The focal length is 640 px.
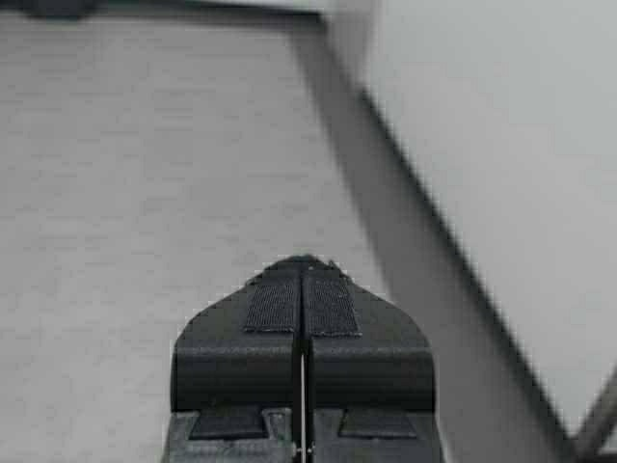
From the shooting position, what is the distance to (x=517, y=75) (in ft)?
4.137

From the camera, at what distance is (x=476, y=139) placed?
4.648 feet

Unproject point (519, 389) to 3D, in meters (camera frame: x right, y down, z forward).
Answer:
(0.396, 0.263, 1.213)

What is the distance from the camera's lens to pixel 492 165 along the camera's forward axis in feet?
4.421

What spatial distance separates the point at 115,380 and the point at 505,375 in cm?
72.6

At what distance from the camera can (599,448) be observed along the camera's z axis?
101.4 centimetres

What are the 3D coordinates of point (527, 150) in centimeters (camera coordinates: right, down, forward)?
(41.3, -18.9, 121.5)

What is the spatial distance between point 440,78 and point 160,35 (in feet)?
4.239

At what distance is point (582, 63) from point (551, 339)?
18.63 inches

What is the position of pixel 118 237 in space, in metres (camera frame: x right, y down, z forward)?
(-0.420, -0.028, 1.406)

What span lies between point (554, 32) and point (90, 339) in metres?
0.998

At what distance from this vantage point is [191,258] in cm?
138.7

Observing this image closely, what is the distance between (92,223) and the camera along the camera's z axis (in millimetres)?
1435

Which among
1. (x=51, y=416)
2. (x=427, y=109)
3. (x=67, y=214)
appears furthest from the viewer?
(x=427, y=109)

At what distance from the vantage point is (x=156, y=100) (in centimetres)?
199.2

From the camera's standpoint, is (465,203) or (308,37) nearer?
(465,203)

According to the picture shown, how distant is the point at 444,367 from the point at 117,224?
778mm

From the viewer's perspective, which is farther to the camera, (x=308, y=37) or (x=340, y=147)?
(x=308, y=37)

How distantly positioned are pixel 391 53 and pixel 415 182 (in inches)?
17.29

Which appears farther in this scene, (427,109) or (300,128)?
(300,128)

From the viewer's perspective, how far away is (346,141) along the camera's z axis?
1.966 m

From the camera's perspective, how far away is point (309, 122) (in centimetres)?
202.9

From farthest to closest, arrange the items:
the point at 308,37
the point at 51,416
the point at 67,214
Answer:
the point at 308,37 > the point at 67,214 > the point at 51,416
